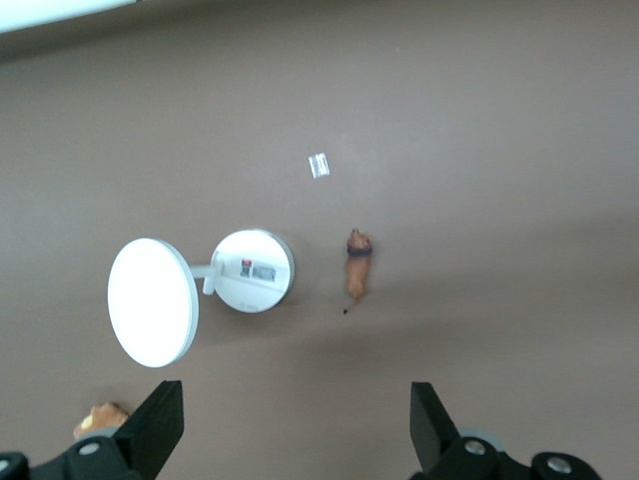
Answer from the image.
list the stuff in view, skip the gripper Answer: A white two-disc object, a small brown animal figure, a small whitish tag or sticker, and a partly hidden orange-brown item.
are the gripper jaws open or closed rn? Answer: They're open, with a wide gap between the two black fingers.
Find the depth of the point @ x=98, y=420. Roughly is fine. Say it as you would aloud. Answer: fifty-nine centimetres
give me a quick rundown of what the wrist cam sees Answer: Looking down at a plain grey-brown surface with a white object made of two round discs joined by a short arm. There's a small brown animal figure with a dark band near the middle, a small whitish tag or sticker, and part of an orange-brown item at the lower left. Two black gripper fingers come in from the bottom edge.
